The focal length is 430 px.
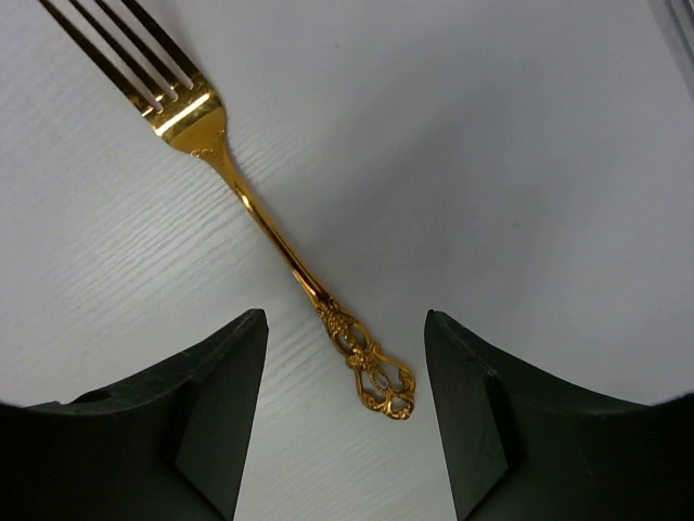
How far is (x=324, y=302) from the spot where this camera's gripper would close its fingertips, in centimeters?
2.4

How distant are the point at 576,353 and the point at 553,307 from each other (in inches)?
1.02

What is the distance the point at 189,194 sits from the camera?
0.526 ft

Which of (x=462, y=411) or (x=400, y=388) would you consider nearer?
(x=462, y=411)

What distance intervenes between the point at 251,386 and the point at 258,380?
0.011m

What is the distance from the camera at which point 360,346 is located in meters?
0.179

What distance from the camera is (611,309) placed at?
0.602 ft

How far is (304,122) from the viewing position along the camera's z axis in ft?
0.512

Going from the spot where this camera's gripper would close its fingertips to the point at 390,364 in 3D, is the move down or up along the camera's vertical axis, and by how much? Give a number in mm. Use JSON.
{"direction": "down", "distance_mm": 24}

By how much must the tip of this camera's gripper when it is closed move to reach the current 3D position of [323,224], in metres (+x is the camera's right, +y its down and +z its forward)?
(-0.008, -0.034, 0.017)

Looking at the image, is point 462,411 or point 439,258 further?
point 439,258

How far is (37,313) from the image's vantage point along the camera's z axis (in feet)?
0.553

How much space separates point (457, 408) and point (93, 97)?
0.156 metres

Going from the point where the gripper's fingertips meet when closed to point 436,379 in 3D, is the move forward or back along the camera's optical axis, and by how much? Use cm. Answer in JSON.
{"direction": "back", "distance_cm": 2.1}

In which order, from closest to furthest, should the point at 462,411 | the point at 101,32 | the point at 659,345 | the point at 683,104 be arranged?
the point at 462,411 < the point at 101,32 < the point at 683,104 < the point at 659,345

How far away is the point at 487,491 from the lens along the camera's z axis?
8.0 centimetres

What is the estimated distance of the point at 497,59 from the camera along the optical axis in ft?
0.507

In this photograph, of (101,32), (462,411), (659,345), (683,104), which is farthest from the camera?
(659,345)

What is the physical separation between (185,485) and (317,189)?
11.0 cm

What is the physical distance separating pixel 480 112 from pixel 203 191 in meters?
0.108

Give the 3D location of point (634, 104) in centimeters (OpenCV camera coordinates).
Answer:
(11.2, -5.9, 16.2)

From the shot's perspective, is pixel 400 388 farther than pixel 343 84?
Yes

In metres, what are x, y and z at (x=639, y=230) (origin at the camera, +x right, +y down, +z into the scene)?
(0.123, -0.012, 0.175)

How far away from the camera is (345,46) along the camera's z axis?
0.150 metres

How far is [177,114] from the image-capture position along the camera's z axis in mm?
150

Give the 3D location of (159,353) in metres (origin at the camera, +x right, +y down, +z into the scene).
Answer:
(-0.076, 0.039, 0.176)

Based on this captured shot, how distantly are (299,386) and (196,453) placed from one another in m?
0.103
